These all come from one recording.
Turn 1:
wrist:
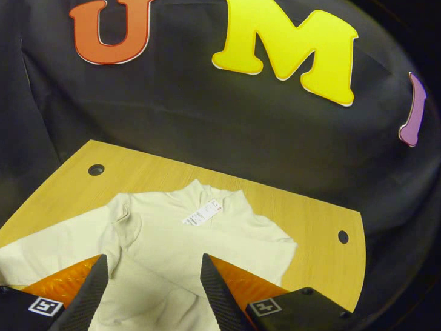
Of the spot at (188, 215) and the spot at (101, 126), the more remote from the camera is the spot at (101, 126).
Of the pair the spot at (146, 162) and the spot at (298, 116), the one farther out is the spot at (146, 162).
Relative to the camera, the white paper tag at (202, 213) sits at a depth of 19 inches.
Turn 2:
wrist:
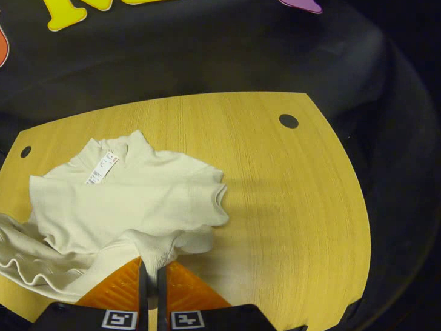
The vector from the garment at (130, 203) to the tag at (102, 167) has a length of 5 inches.
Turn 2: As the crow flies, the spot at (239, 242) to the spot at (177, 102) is 18 inches.
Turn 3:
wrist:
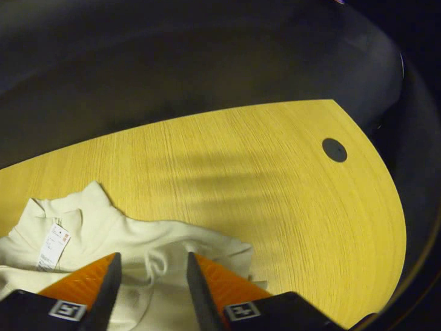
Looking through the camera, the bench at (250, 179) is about 11 inches away.
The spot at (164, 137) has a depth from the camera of 13 inches.
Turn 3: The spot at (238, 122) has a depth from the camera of 14 inches.
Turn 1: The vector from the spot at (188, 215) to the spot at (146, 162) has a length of 10 inches.
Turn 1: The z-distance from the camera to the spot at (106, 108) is 21 inches.
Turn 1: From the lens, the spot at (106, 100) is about 20 inches away.
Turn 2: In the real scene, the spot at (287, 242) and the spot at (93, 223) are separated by 16 inches, point to point.
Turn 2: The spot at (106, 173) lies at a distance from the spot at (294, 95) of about 25 inches.
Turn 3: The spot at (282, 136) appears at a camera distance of 13 inches.
